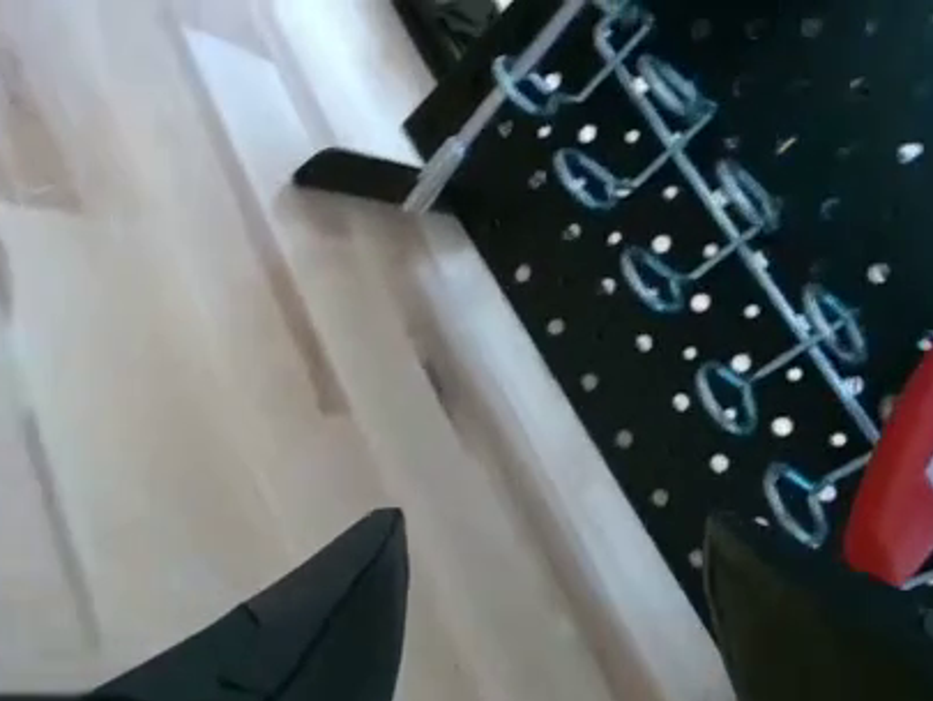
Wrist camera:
(1) What's the camera's distance to the red T-handled key (cm)?
Solution: 15.3 centimetres
(2) Checking alignment with the red T-handled key: does the arm go left or right?
Solution: Right
